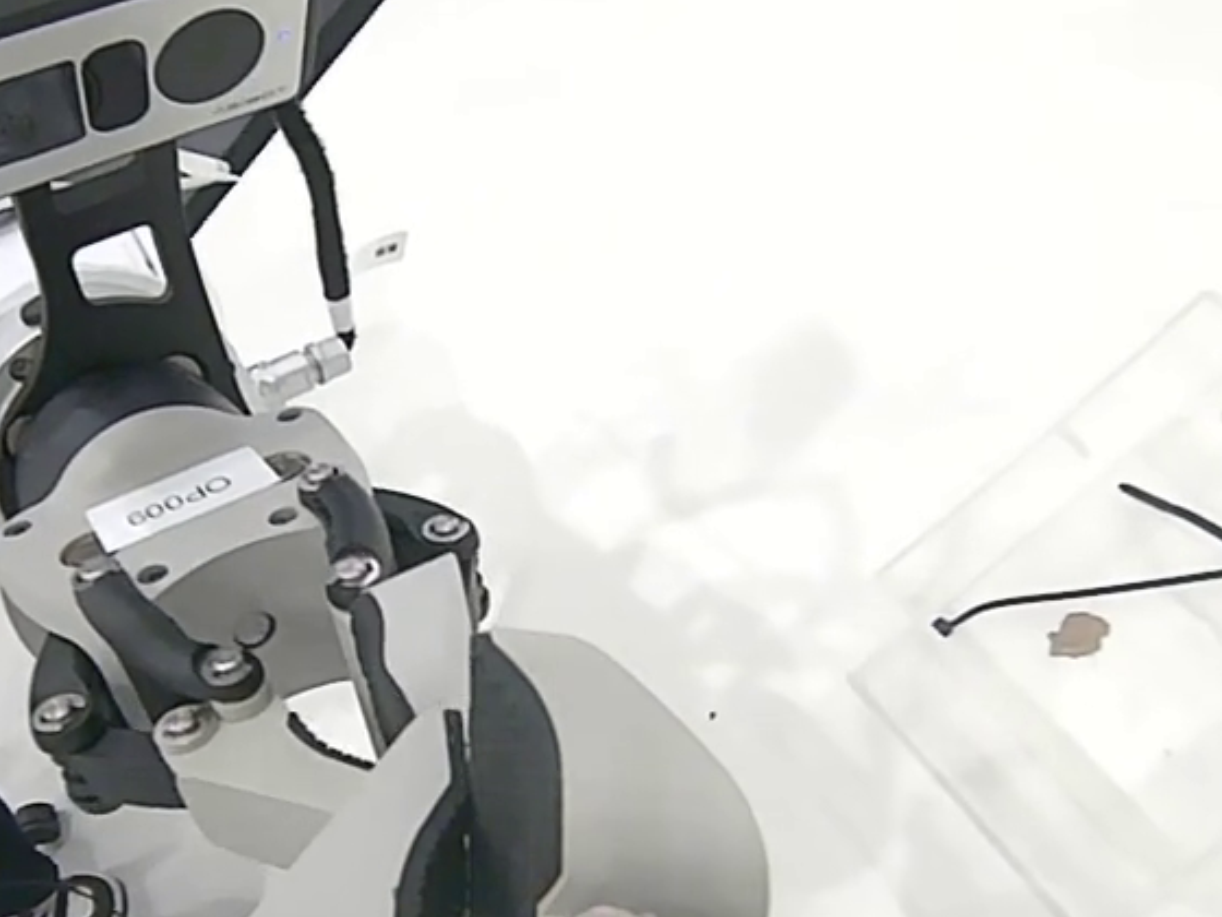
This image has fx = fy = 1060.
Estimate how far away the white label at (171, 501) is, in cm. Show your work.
Real span ≈ 3.4 cm
Edges: (93, 534), (265, 463)
Span in the image = sqrt((265 - 93)^2 + (534 - 463)^2) = 186 px
Distance from the camera = focal length * real span / span in the image = 1060 * 3.4 / 186 = 19.4 cm
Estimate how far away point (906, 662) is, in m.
0.277
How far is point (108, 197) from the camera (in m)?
0.201
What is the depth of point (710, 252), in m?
0.342
